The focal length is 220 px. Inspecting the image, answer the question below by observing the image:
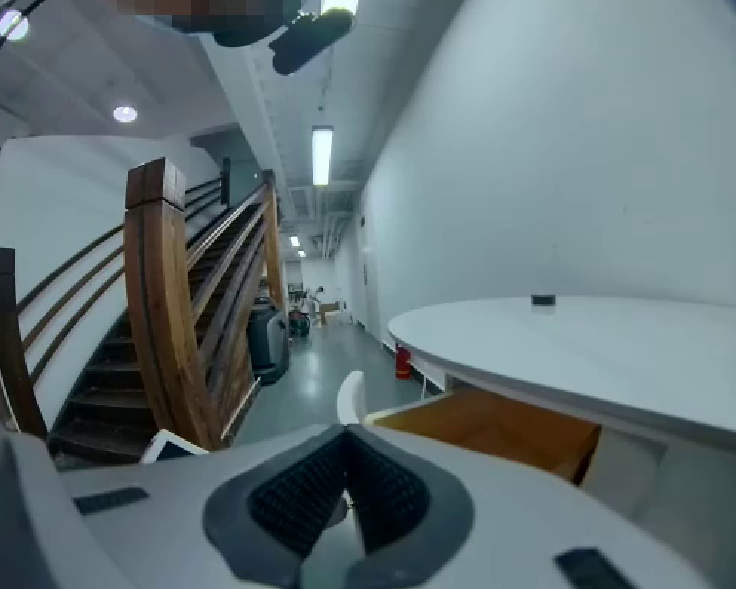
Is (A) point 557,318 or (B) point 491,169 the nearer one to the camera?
(A) point 557,318

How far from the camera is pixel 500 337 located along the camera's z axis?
21.7cm

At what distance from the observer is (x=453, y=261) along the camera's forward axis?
46.30 inches

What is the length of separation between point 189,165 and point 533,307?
4291mm

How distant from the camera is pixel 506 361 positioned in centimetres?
15.5

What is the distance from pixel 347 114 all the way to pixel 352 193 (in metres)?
1.68

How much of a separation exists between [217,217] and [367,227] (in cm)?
275.1

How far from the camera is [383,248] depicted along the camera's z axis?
7.813ft

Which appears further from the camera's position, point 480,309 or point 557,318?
point 480,309

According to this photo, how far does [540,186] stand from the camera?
0.61 meters

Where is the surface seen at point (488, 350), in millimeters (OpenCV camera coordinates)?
(106, 48, 182)

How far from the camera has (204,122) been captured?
10.889 ft

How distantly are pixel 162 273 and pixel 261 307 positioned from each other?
140.1 cm

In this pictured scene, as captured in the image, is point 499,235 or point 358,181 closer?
point 499,235

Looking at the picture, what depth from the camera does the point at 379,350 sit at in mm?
2541

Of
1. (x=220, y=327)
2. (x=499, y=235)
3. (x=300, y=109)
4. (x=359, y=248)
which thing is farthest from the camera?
(x=359, y=248)

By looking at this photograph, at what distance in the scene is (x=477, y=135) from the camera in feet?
2.80

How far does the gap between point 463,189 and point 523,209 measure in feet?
1.26

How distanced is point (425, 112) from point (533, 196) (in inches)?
39.30

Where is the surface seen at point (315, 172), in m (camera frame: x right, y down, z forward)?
(-0.593, -1.434, 2.437)

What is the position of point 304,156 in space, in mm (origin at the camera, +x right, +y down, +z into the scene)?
(-764, -1759, 2560)

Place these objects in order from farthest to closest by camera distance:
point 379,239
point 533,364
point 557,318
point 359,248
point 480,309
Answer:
point 359,248, point 379,239, point 480,309, point 557,318, point 533,364

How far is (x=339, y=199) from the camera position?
12.232 ft
